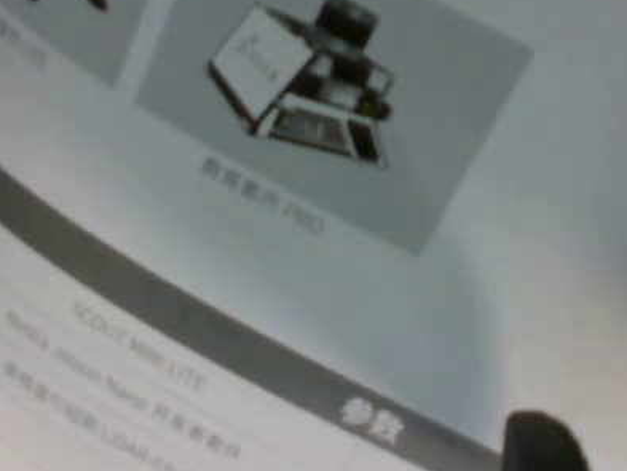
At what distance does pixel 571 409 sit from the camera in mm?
120

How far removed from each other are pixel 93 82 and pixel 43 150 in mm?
15

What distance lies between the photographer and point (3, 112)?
151 millimetres

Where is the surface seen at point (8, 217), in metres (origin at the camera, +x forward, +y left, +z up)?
(0.153, 0.048, 0.003)

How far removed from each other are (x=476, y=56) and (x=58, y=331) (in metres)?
0.08

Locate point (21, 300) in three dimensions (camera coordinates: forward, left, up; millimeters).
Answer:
(155, 46, -10)

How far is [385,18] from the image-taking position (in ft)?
0.39

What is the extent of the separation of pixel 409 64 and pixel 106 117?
0.05m

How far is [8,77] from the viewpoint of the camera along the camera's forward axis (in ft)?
0.49

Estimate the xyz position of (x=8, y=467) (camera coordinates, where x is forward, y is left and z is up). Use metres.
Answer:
(0.163, 0.050, -0.038)

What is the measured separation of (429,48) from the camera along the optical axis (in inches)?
4.59

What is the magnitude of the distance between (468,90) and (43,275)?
0.07m

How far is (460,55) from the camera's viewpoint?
115 mm

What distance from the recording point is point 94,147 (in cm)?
14.3

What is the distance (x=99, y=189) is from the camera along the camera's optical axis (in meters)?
0.14

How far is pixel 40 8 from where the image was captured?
14.4cm
